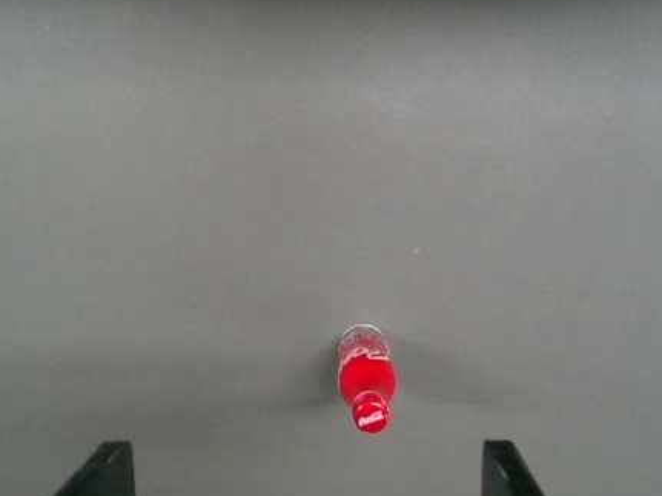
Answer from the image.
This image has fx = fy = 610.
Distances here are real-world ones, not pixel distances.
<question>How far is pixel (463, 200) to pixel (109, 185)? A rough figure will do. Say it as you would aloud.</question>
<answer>Thirty-six centimetres</answer>
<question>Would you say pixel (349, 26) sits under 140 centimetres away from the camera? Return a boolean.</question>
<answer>True</answer>
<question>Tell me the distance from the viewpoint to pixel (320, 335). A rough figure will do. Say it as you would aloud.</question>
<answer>Sixty-four centimetres</answer>
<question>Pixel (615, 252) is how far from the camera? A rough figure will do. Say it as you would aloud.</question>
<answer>Sixty-two centimetres</answer>
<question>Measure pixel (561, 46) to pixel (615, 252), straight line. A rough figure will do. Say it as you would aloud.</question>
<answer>Twenty-one centimetres</answer>
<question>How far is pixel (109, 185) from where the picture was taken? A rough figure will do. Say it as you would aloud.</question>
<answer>Sixty-two centimetres</answer>
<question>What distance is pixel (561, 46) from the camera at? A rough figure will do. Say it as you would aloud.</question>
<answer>Fifty-nine centimetres</answer>
